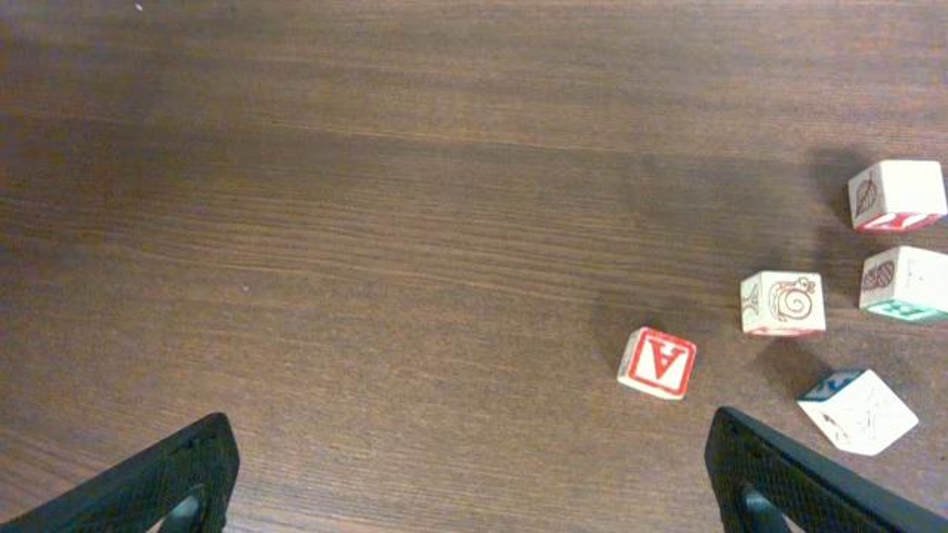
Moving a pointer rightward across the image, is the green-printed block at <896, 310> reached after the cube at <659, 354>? yes
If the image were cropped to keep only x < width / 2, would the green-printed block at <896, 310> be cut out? yes
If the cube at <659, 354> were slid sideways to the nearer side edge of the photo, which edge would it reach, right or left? right
